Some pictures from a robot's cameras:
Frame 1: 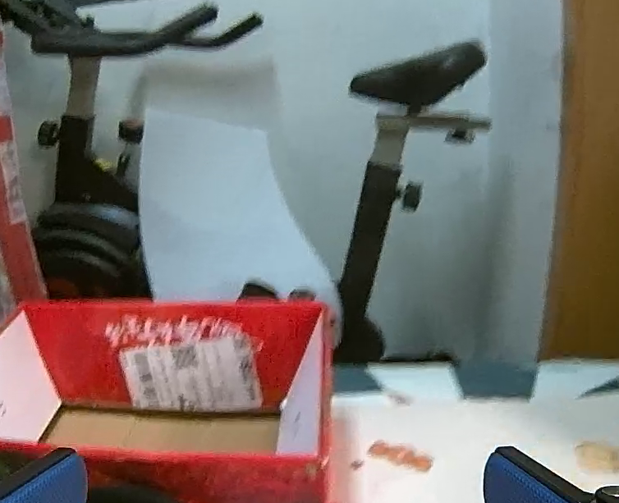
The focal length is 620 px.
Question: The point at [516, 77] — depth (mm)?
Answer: About 1010 mm.

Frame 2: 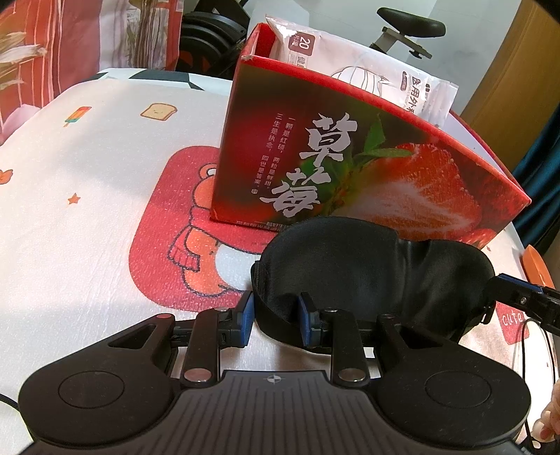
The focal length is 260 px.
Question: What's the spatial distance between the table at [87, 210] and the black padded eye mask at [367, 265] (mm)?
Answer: About 210 mm.

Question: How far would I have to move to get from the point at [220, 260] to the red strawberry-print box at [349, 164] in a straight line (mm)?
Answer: About 109 mm.

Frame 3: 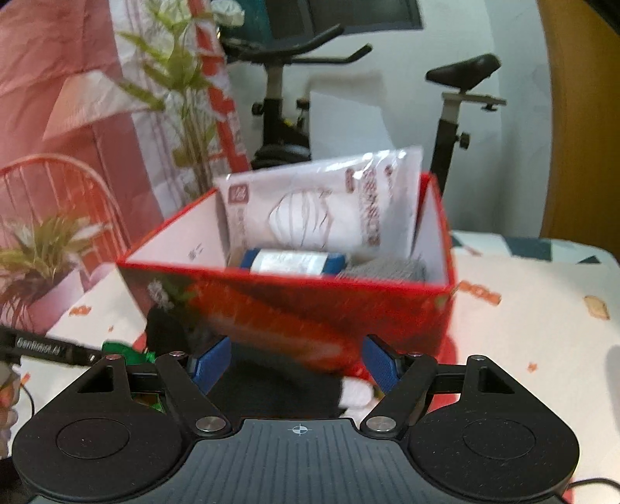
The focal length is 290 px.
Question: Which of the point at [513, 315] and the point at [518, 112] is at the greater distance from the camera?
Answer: The point at [518, 112].

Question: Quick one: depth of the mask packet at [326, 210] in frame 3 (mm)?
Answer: About 343 mm.

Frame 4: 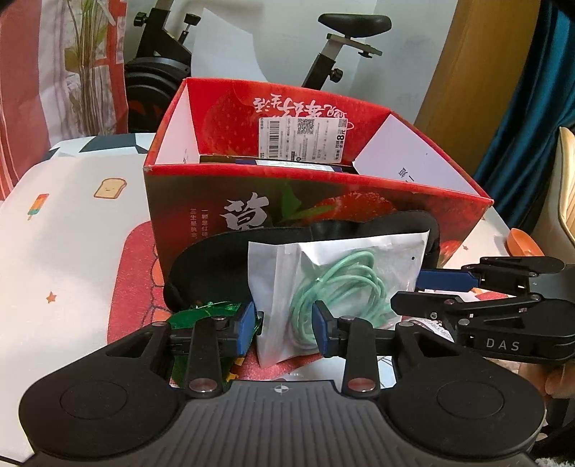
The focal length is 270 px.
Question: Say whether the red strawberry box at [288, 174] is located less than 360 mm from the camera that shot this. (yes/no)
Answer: Yes.

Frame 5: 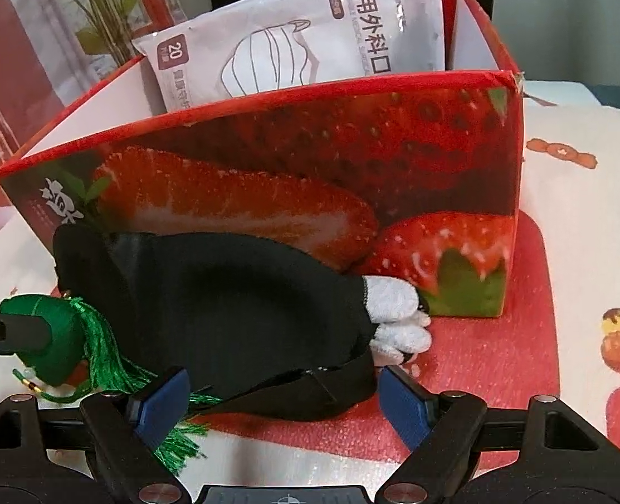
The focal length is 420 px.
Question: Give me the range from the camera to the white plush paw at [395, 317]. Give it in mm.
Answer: About 173 mm.

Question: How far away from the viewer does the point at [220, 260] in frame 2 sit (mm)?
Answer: About 181 mm.

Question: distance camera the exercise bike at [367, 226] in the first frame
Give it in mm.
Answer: About 1085 mm.

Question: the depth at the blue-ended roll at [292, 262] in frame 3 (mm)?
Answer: About 328 mm.

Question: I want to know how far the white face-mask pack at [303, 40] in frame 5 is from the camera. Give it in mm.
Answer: About 298 mm.

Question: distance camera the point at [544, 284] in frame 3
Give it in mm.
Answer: About 281 mm.

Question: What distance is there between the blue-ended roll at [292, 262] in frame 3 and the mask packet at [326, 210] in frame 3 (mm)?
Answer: About 76 mm.

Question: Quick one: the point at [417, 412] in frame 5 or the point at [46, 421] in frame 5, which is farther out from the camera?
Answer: The point at [417, 412] in frame 5.

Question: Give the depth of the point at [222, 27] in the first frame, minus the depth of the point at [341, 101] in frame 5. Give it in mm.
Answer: 1137 mm.

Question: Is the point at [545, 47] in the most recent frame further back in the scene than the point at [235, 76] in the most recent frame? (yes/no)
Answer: Yes.

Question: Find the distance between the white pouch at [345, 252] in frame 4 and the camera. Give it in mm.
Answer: About 155 mm.

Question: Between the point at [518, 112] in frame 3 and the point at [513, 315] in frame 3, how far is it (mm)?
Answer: About 746 mm.

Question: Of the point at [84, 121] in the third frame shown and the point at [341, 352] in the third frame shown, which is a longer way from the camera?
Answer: The point at [84, 121] in the third frame shown.

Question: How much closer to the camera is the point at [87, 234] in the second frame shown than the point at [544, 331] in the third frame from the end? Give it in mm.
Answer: 68 mm.

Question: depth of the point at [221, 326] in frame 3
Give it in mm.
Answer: About 235 mm.

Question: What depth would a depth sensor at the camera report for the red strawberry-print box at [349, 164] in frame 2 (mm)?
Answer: About 155 mm.

